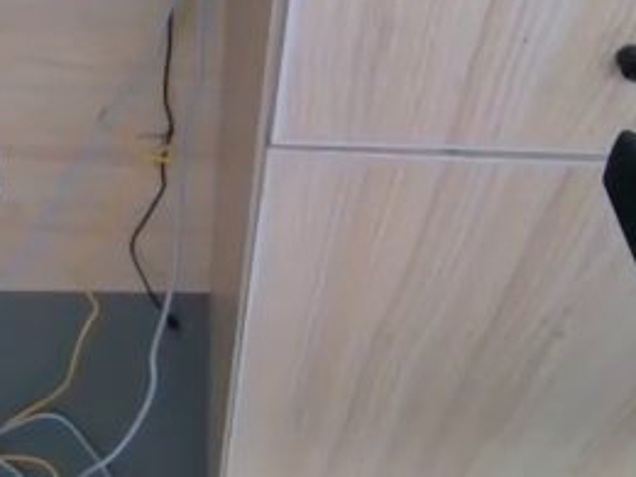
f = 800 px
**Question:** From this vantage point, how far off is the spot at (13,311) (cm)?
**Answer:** 123.0

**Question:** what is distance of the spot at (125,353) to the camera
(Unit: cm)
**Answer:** 121.8

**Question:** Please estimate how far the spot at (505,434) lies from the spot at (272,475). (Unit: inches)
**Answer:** 7.9

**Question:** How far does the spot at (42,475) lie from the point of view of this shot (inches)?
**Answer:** 43.4

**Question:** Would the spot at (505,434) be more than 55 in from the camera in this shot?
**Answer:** no

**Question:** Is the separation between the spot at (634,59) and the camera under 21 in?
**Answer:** yes

